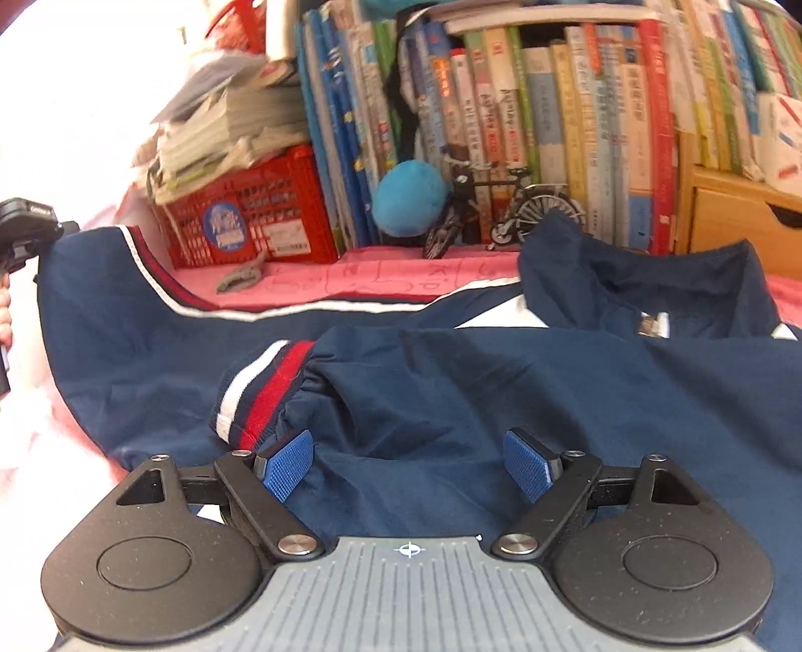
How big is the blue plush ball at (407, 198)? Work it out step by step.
Real size ≈ 6.5 cm
Opposite edges: (378, 184), (439, 214)
Apparent size = sqrt((439 - 378)^2 + (214 - 184)^2) = 68 px
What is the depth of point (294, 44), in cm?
28.5
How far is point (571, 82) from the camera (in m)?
0.27
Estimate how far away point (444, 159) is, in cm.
34.1
